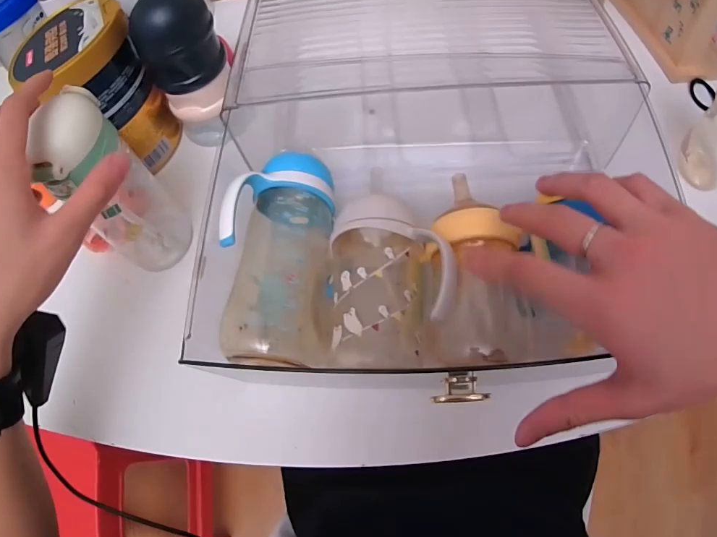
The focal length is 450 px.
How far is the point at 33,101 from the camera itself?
8.10 inches

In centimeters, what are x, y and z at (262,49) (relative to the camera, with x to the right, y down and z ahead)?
(-11.3, -25.5, 46.7)

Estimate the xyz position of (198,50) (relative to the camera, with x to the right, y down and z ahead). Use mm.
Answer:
(-142, -188, 337)

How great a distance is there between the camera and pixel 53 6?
1.185 feet

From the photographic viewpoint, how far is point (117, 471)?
602mm

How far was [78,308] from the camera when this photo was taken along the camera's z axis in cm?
36.9

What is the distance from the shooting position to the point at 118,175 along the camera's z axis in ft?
0.76

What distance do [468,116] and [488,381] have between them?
253 mm

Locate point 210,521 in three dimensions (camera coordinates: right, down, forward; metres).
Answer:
(-0.316, 0.581, 0.838)

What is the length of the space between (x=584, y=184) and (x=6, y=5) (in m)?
0.61

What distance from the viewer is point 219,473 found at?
886mm

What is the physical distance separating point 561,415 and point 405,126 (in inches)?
12.31

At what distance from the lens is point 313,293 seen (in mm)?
325

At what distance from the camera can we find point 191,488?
2.645 feet

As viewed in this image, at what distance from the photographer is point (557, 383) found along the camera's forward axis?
336mm
